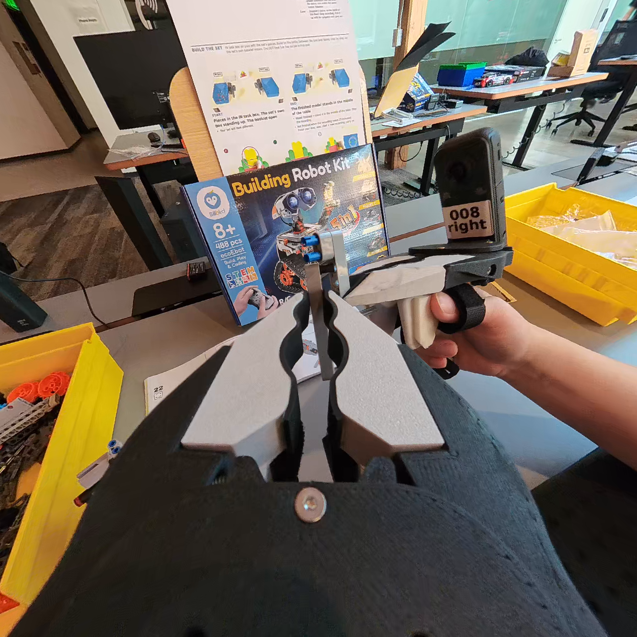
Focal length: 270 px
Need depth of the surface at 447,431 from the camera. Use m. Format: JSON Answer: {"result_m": 0.067}
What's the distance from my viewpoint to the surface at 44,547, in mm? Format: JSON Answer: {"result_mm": 216}
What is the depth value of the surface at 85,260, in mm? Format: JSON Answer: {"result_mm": 2163}
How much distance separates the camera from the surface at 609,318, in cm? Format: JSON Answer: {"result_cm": 40.6}
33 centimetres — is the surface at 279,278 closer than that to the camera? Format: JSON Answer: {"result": false}
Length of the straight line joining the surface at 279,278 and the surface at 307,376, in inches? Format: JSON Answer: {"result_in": 6.9}
